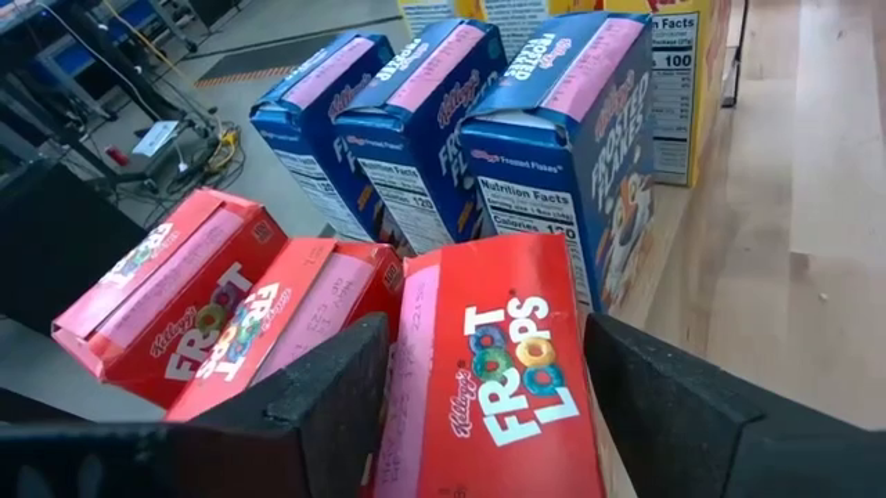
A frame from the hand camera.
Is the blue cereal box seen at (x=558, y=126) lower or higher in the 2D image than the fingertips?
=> The blue cereal box seen at (x=558, y=126) is higher in the 2D image.
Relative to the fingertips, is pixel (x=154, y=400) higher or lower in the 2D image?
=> Pixel (x=154, y=400) is lower in the 2D image.
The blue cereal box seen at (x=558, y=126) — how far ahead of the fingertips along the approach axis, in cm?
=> Roughly 4 cm ahead of the tips.
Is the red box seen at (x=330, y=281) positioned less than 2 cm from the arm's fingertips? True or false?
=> false
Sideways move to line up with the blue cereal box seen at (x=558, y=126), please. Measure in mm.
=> Roughly 22 mm right for the blue cereal box seen at (x=558, y=126).
